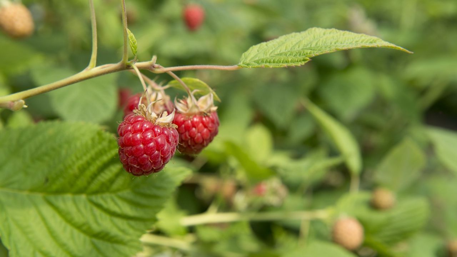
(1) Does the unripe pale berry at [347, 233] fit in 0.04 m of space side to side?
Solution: yes
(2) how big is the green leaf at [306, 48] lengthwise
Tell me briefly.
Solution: Approximately 0.048 m.
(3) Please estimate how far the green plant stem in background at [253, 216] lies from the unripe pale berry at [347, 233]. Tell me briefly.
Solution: ~0.055 m
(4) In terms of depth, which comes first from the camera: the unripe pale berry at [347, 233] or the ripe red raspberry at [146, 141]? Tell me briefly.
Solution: The ripe red raspberry, it seems.
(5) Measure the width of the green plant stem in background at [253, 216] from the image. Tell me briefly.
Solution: 0.004 m wide.
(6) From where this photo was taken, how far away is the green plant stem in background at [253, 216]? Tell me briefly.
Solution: Approximately 0.342 m.
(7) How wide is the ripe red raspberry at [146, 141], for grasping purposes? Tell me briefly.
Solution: Roughly 0.017 m.
